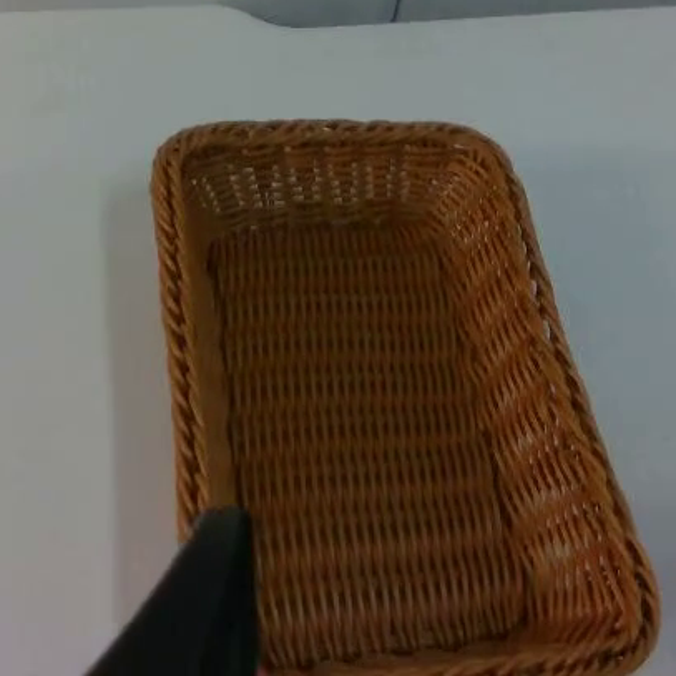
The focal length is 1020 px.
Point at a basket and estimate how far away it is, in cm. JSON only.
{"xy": [379, 392], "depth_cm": 49.9}
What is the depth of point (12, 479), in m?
0.464
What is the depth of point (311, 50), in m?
0.667
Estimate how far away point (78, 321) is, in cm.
51.9
